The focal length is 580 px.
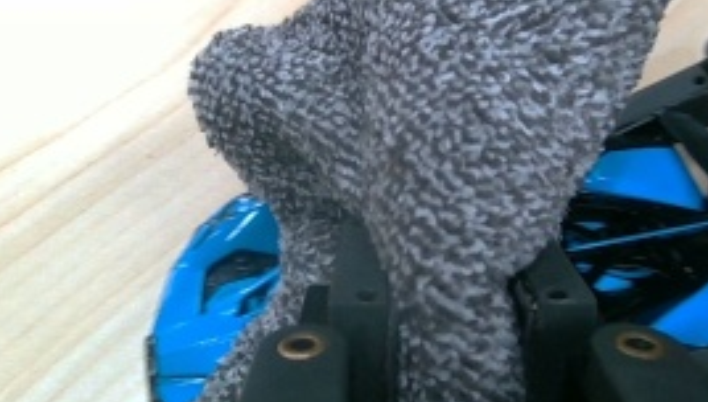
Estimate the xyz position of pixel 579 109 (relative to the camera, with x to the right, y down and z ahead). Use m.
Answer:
(0.032, -0.013, 0.081)

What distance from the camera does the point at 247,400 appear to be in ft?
0.200

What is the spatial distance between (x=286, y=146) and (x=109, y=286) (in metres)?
0.074

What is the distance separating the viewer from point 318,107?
9.7cm

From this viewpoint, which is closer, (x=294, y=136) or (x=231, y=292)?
(x=294, y=136)

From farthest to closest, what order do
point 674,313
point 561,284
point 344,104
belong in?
1. point 674,313
2. point 344,104
3. point 561,284

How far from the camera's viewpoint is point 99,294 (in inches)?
5.78

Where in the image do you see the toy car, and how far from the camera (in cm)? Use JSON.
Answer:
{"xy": [220, 286], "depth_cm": 13.1}

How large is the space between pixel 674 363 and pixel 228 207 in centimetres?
10.1

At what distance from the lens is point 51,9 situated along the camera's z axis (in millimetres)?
191

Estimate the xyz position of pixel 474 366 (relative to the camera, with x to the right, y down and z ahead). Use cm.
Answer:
(1.6, 2.2, 7.4)

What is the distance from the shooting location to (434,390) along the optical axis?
0.245ft

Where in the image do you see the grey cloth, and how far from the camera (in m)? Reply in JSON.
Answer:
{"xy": [445, 167], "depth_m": 0.079}

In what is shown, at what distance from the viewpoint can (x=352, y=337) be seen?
2.95 inches

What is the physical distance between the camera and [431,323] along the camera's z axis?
7.6 cm

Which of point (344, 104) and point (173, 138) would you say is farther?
point (173, 138)

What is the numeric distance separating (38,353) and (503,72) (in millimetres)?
125

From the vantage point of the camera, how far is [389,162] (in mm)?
84

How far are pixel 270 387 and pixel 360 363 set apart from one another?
0.62 inches
